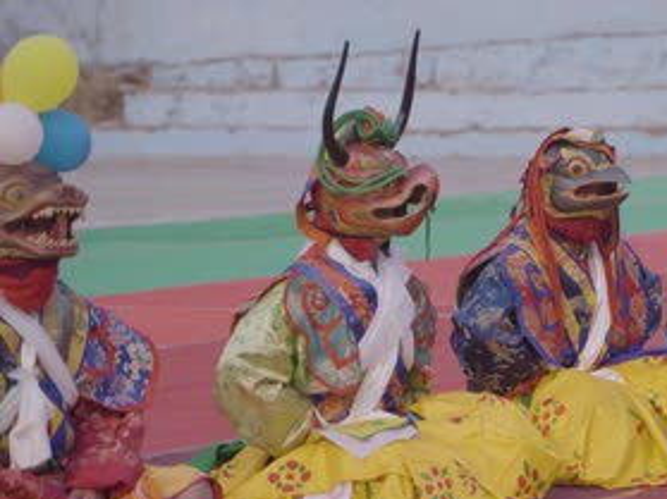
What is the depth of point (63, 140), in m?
9.803
